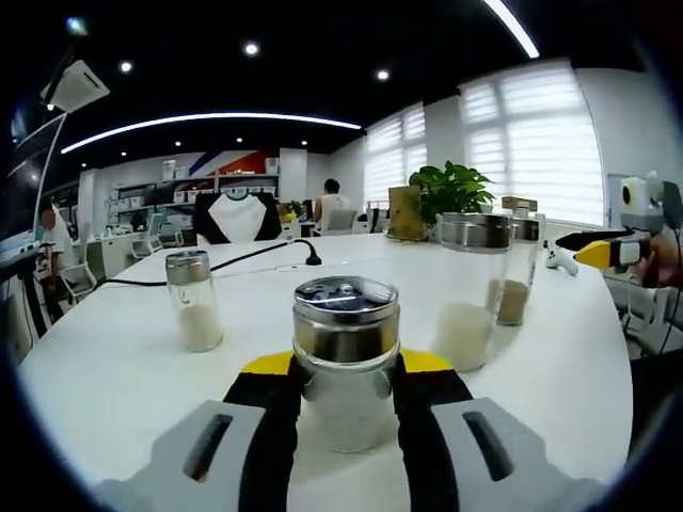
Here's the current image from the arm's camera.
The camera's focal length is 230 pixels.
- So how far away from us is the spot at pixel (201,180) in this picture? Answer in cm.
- I'd estimate 395 centimeters.
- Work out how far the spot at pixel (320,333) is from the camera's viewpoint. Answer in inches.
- 3 inches or so.
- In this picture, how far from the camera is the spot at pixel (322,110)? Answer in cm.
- The spot at pixel (322,110) sits about 353 centimeters away.
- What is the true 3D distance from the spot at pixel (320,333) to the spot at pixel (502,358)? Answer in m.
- Roughly 0.17 meters.
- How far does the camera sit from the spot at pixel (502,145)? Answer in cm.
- Estimated at 184 centimeters.
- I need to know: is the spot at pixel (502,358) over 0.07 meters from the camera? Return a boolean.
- true
